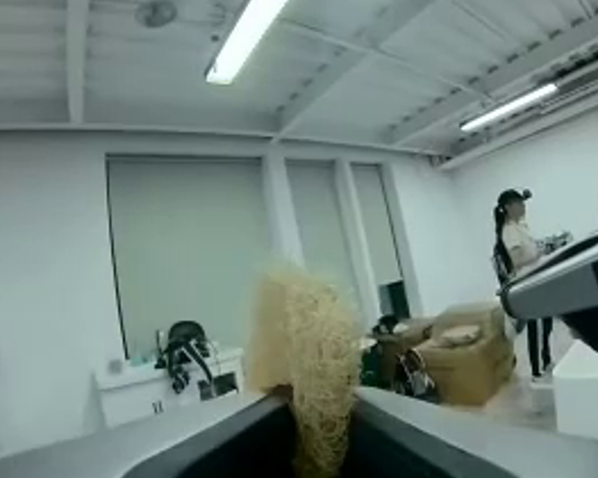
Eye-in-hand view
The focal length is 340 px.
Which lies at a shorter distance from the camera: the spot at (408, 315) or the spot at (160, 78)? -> the spot at (160, 78)
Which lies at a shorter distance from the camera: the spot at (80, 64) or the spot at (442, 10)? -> the spot at (80, 64)
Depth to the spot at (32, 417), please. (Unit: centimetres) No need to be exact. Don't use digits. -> two hundred centimetres
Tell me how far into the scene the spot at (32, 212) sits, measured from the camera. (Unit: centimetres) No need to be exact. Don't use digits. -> two hundred thirty centimetres
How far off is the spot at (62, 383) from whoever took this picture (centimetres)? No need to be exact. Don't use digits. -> two hundred nineteen centimetres
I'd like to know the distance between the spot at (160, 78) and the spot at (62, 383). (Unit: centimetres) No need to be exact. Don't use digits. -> two hundred forty-four centimetres
